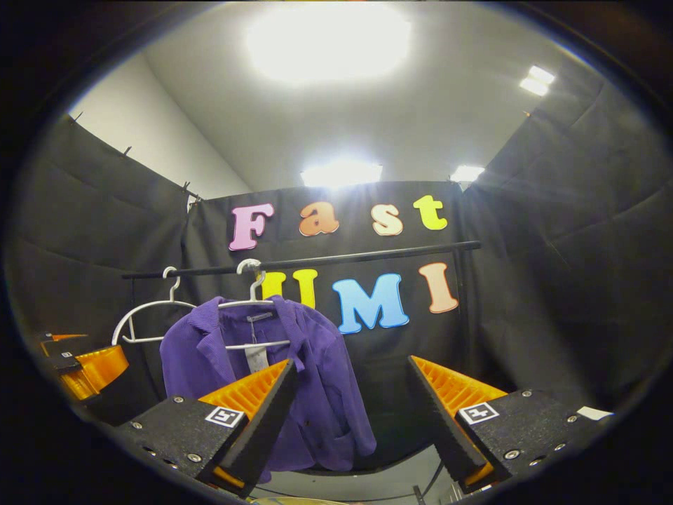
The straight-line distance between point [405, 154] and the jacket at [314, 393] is 311.9 centimeters.
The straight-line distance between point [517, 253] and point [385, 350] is 81.9 centimeters.
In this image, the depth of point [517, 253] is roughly 76.3 centimeters.
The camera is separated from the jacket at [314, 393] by 38.4 centimeters.
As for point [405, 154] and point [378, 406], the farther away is point [405, 154].
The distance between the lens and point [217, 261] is 121.8 centimeters.
